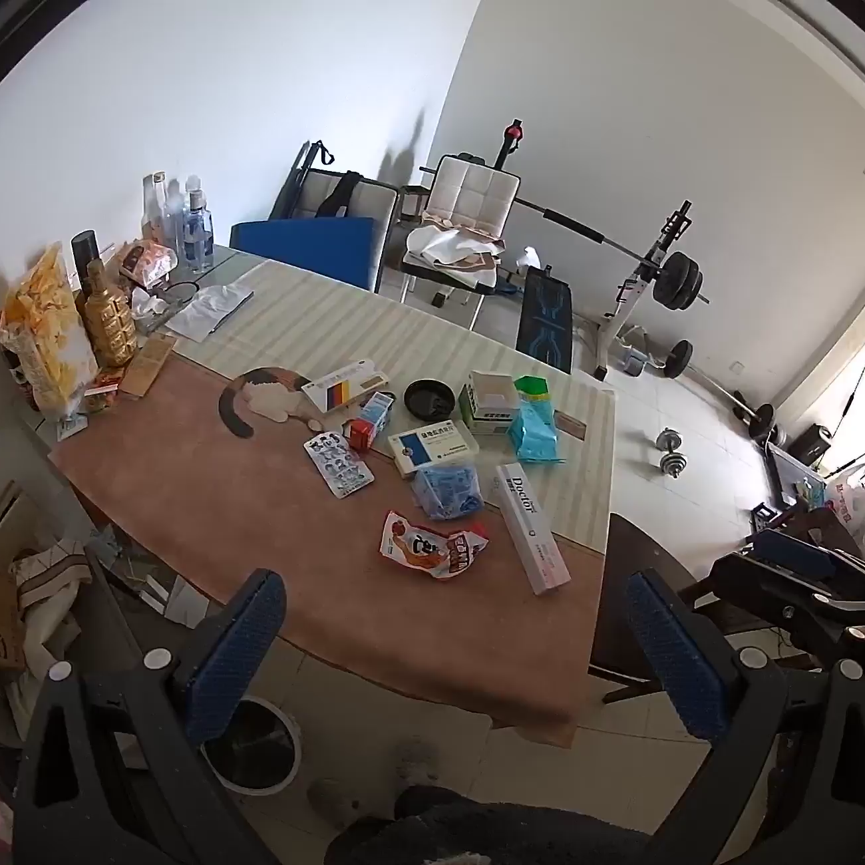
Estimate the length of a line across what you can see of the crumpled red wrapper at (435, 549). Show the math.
Physical size ≈ 13.1 cm
Endpoints: (381, 536), (474, 560)
Size in pixels = sqrt((474 - 381)^2 + (560 - 536)^2) = 96 px
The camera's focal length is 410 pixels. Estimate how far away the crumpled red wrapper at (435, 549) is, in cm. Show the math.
Depth = focal length * physical size / size in pixels = 410 * 13.1 / 96 = 55.9 cm
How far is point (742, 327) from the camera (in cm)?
212.7
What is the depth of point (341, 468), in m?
0.594
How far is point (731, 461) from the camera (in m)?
2.082
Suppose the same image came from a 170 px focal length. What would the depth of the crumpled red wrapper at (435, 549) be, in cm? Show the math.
Depth = focal length * physical size / size in pixels = 170 * 13.1 / 96 = 23.2 cm
